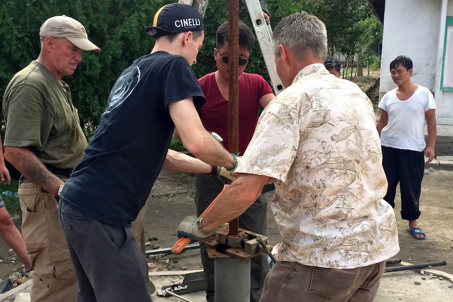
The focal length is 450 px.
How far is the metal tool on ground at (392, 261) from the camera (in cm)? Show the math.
Edges: (385, 262), (401, 260)
Physical size ≈ 14.3 cm
Size in pixels = √((401 − 385)² + (262 − 260)²) = 16 px
Depth = focal length × physical size ÷ size in pixels = 450 × 14.3 ÷ 16 = 402.2 cm
